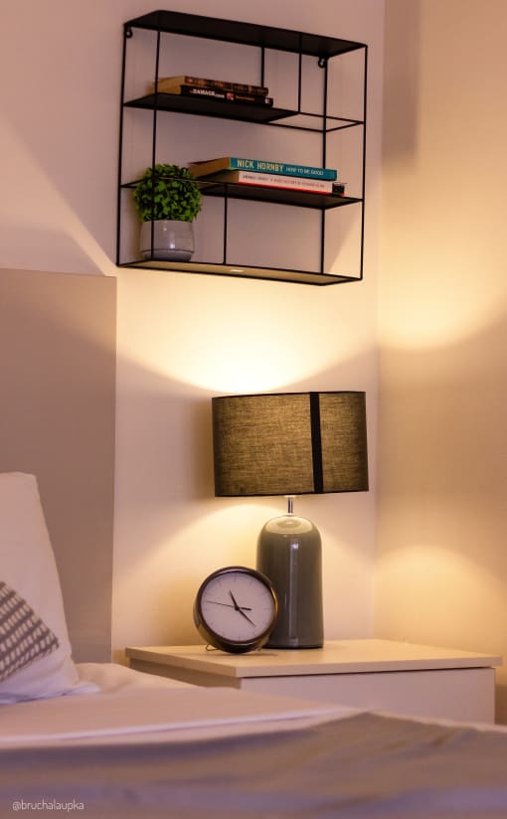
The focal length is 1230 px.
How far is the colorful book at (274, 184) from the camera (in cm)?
302.1
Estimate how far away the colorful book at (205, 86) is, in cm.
297.9
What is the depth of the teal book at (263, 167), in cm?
303.3
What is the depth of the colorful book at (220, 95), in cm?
297.3
